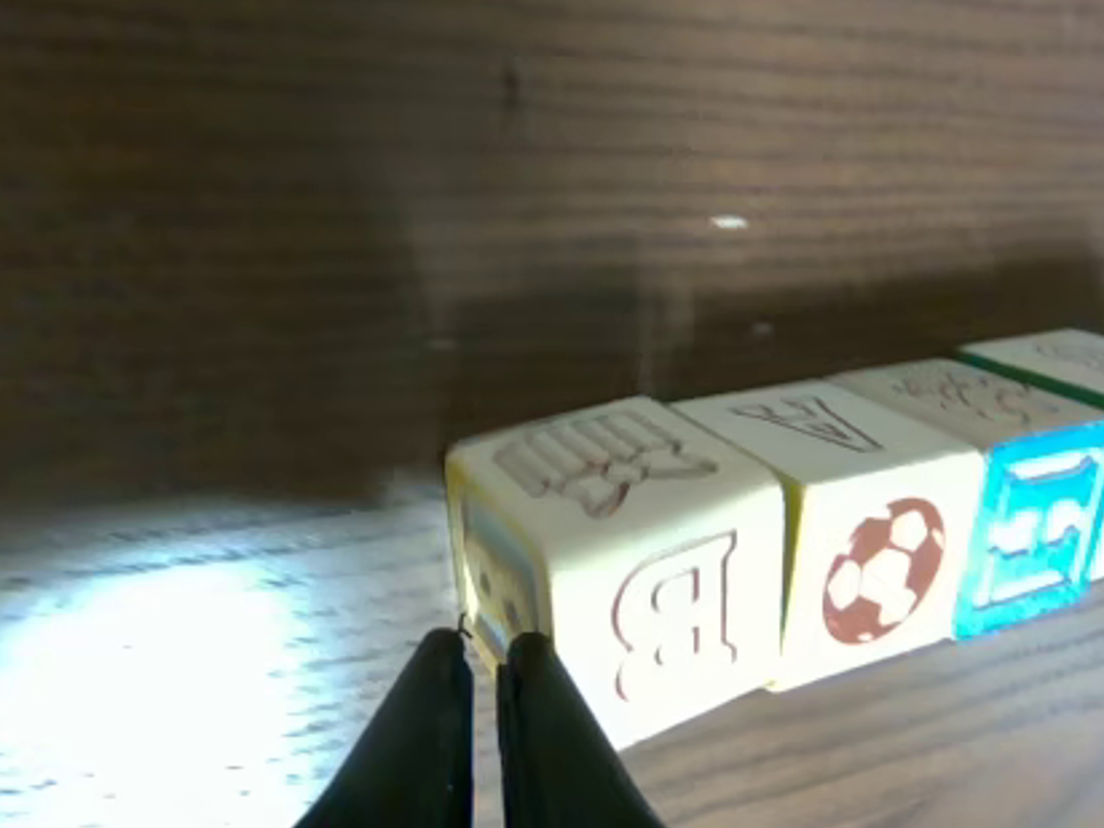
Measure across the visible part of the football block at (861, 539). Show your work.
True size ≈ 3.9 cm
Edge pixels: (812, 385), (898, 653)
Apparent size = sqrt((898 - 812)^2 + (653 - 385)^2) = 281 px
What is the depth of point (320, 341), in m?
0.103
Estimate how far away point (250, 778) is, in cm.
11.7
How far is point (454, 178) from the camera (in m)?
0.104
